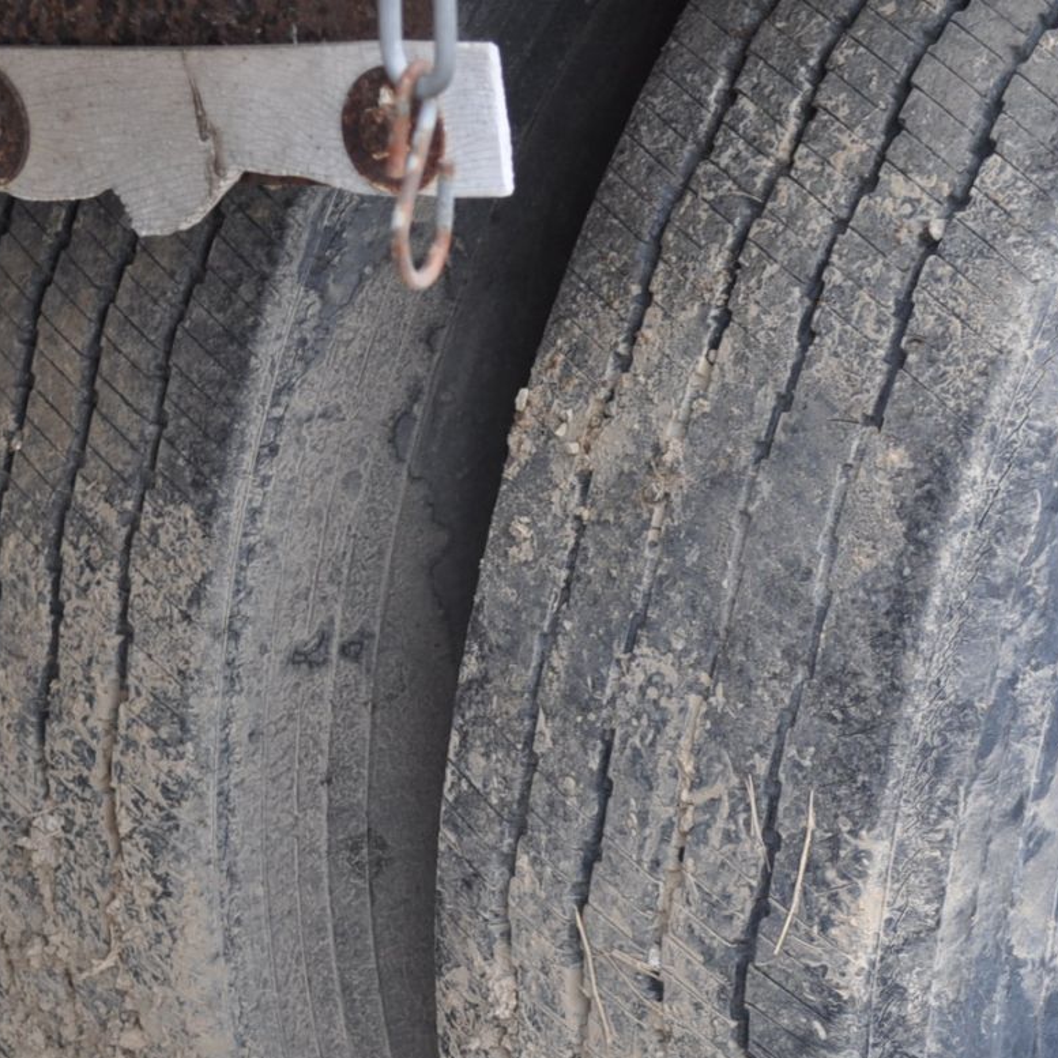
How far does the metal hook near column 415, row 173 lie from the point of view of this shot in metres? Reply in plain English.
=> 1.50 m from the camera.
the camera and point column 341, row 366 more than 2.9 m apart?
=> no
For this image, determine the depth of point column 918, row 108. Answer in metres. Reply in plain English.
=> Approximately 1.70 m.
